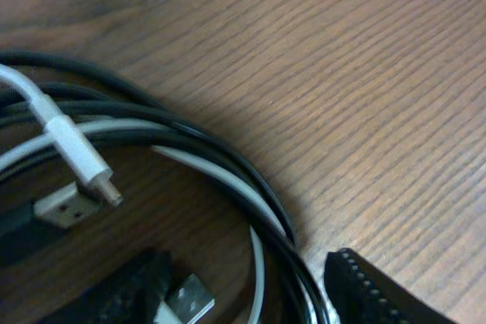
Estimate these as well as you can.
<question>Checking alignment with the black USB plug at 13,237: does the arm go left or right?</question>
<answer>left</answer>
